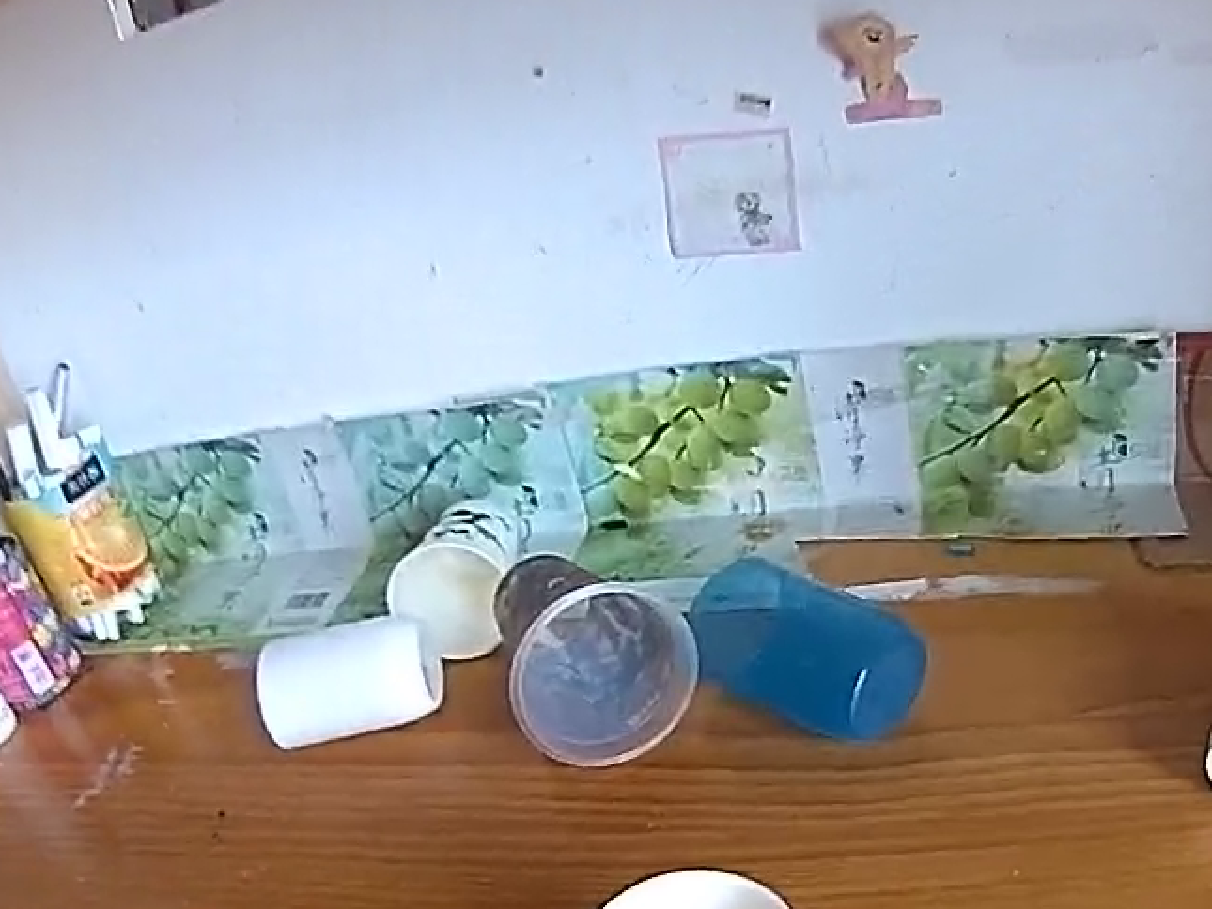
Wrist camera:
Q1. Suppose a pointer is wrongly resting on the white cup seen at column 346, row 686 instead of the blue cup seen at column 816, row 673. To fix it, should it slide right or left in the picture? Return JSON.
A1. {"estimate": "right"}

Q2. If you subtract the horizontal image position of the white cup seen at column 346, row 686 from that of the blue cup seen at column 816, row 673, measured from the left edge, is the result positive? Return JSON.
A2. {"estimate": "yes"}

